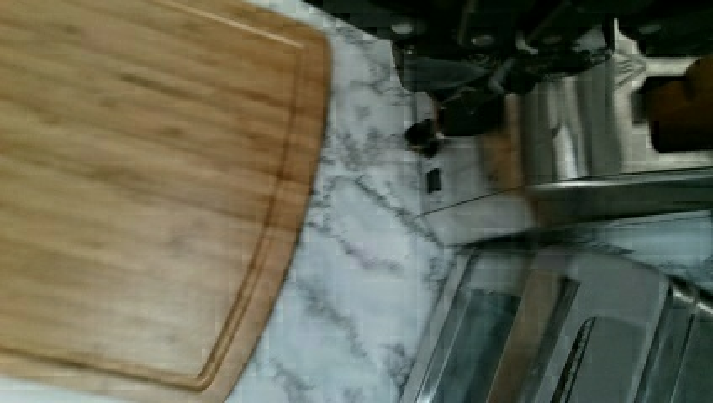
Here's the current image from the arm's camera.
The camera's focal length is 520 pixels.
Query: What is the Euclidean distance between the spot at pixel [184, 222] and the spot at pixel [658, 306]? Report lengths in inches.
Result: They're about 11.6 inches apart.
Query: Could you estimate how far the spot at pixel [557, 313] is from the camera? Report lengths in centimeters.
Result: The spot at pixel [557, 313] sits about 20.0 centimeters away.
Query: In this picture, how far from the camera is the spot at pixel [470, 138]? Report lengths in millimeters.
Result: Its depth is about 313 millimeters.
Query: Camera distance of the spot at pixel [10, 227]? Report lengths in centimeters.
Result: I'd say 34.7 centimeters.
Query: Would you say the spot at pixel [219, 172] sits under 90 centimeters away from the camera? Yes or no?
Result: yes
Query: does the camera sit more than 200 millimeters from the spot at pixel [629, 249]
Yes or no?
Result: yes
